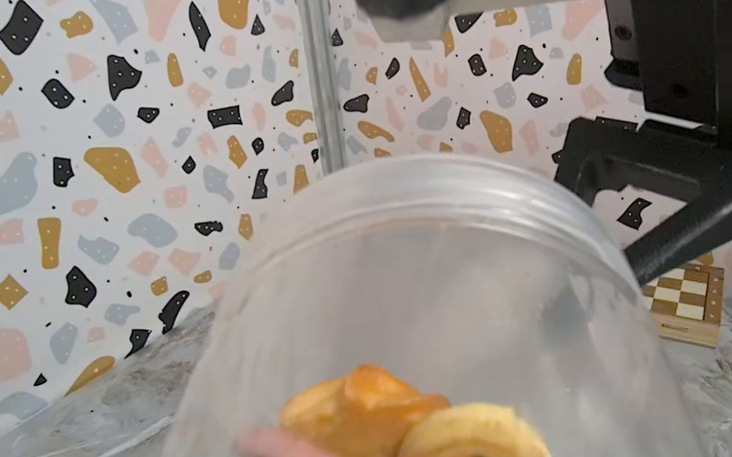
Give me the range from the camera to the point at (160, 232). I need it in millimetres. Roughly 707mm from the viewpoint.
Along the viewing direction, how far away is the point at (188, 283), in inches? Depth: 29.4in.
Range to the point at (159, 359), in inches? Depth: 25.0in.
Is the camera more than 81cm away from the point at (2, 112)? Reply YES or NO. NO
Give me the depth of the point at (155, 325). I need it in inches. That's 28.3in.
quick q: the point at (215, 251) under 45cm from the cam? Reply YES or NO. NO
